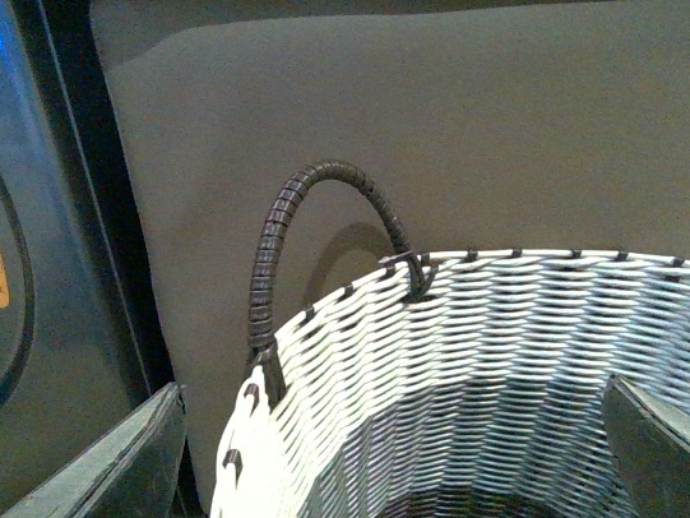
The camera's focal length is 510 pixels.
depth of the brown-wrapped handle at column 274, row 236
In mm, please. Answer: 239 millimeters.
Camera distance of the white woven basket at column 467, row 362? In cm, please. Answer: 39.5 centimeters.
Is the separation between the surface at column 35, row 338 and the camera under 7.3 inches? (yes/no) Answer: No.
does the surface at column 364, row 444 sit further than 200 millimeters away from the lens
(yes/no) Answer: Yes.
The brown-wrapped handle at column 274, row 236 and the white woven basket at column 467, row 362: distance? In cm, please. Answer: 22.1 centimeters.
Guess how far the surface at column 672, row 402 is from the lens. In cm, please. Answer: 39.3 centimeters.
